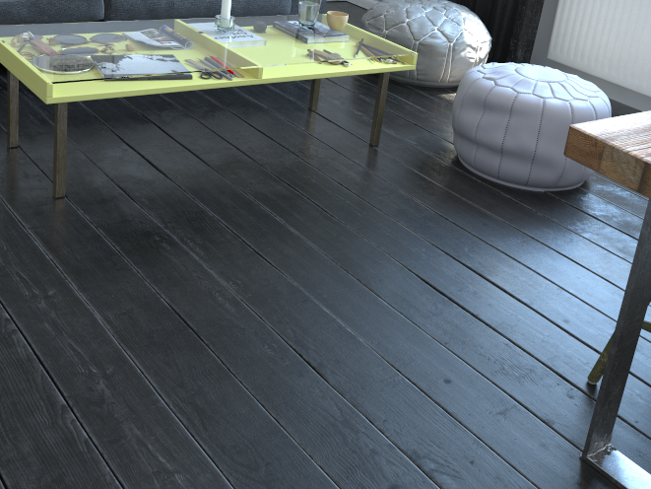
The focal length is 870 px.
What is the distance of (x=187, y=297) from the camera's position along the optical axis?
7.51ft

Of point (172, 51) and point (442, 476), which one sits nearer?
point (442, 476)

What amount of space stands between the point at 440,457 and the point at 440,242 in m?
0.98

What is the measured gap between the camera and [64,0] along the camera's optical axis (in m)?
3.53

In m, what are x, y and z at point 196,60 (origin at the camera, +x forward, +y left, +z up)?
(11.01, 1.66, 2.34)

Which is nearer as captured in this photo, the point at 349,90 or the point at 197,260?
the point at 197,260

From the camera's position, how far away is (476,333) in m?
2.29

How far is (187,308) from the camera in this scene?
224cm

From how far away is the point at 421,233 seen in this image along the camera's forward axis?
277 centimetres

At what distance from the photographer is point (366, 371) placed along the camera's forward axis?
6.88 feet

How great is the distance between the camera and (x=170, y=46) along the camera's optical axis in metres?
11.1

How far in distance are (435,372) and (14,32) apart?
35.1ft

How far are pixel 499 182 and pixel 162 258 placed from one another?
4.50 ft

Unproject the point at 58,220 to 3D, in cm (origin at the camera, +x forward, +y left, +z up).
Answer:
(258, 77, 7)

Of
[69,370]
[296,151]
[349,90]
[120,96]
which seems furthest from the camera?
[349,90]

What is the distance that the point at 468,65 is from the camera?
4161 mm

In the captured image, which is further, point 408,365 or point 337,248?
point 337,248

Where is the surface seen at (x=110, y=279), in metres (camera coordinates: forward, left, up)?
(2.33, 0.55, -0.09)

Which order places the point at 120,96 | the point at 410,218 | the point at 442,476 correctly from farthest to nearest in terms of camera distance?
the point at 410,218, the point at 120,96, the point at 442,476

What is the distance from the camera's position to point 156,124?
3341 millimetres

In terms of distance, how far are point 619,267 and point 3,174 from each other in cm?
196

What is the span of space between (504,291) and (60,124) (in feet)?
4.55

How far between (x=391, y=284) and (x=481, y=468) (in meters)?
0.73
